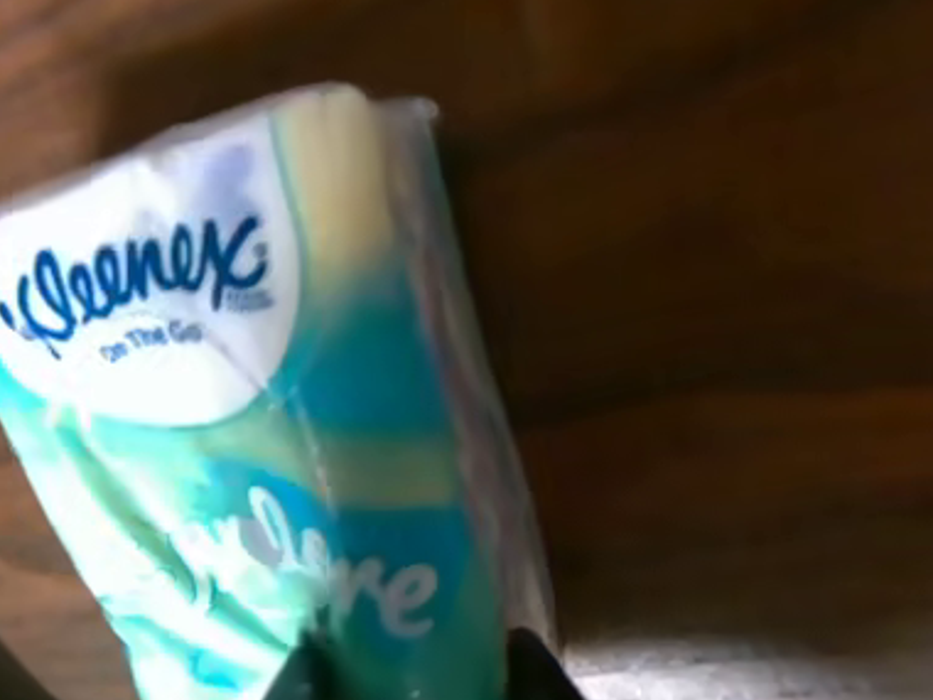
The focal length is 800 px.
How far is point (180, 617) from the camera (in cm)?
8.9
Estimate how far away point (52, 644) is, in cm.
13.6
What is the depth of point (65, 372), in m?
0.080
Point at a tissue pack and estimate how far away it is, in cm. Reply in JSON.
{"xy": [234, 443], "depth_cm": 7.6}
